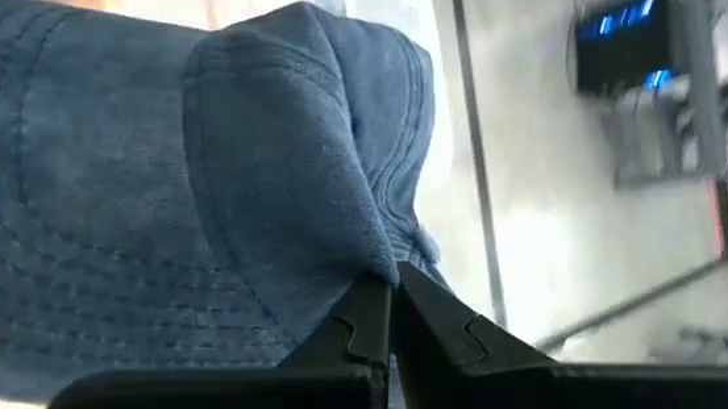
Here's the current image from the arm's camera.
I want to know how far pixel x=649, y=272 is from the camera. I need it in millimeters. 2928 mm
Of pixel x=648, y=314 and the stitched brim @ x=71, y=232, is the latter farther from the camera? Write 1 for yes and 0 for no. 0
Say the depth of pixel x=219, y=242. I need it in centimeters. 12.2 cm
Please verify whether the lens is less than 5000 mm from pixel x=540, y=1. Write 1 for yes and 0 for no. 1
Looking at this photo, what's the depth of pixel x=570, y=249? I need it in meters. 2.365 m
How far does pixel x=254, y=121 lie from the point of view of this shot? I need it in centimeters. 11.9 cm
